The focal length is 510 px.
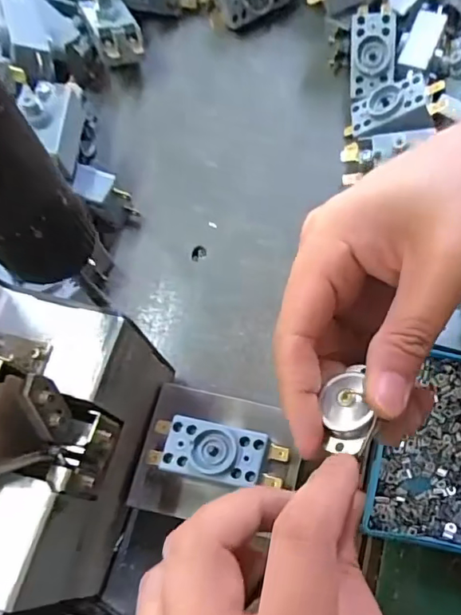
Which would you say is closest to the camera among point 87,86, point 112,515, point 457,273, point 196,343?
point 457,273

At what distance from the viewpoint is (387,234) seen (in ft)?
0.585

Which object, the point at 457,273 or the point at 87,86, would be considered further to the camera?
the point at 87,86

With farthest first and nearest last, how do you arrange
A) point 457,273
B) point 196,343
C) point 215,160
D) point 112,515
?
point 215,160
point 196,343
point 112,515
point 457,273

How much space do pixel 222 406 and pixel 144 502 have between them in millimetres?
62

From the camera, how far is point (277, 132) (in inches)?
14.38

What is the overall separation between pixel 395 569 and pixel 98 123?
344 millimetres

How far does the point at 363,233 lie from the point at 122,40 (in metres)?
0.269

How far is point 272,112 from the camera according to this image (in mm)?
372

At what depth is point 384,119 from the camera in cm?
32.2

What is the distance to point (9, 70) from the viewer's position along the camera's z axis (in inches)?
14.05

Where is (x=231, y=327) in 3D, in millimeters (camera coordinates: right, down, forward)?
(3, 16, 310)

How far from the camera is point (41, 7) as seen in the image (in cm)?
39.8

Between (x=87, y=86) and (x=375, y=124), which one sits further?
(x=87, y=86)

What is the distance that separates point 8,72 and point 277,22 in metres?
0.176

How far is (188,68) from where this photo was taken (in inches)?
15.54

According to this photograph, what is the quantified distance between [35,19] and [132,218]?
0.419 feet

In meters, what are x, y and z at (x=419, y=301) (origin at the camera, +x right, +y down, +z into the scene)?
(0.065, -0.001, 0.168)

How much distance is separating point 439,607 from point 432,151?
0.236m

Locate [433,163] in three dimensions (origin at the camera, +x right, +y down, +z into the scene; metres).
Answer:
(0.075, -0.050, 0.188)

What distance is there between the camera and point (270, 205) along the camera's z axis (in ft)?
1.134

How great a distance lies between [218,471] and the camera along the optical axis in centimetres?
22.9
